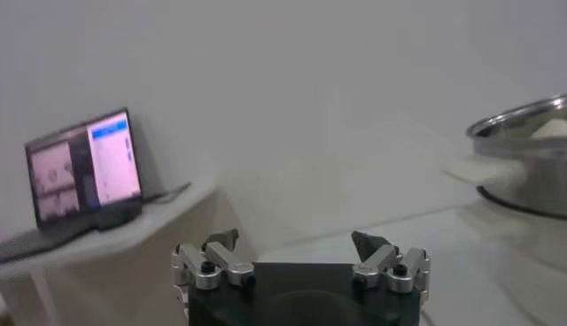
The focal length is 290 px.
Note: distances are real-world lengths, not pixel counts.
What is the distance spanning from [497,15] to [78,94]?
1025mm

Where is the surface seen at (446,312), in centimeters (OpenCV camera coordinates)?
(21.6, 19.7, 38.4)

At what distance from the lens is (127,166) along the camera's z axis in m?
0.73

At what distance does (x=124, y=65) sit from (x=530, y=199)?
0.86 meters

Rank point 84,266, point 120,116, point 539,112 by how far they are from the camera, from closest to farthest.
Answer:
point 539,112
point 120,116
point 84,266

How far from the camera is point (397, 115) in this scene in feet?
2.13

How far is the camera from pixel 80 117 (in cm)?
80.2

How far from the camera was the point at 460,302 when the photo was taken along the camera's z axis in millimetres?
390

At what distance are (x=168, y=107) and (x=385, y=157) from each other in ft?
1.81

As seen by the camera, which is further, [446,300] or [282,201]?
[282,201]

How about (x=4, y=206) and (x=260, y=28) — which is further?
(x=4, y=206)

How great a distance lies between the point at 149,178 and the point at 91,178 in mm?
142

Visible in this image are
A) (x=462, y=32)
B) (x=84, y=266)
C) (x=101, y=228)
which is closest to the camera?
(x=101, y=228)

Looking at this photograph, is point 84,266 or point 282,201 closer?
point 282,201

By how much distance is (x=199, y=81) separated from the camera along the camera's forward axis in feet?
2.37

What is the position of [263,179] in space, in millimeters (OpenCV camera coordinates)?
(-53, 37, 729)

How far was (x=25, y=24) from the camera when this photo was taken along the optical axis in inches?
30.98

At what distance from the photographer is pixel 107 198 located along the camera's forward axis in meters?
0.74

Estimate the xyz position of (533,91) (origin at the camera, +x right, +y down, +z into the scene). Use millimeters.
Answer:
(512, -149, 594)

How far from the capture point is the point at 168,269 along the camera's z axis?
823 mm

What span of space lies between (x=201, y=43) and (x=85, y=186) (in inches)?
18.97

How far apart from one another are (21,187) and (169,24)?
2.217 ft

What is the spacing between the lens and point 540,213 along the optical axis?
0.854 ft
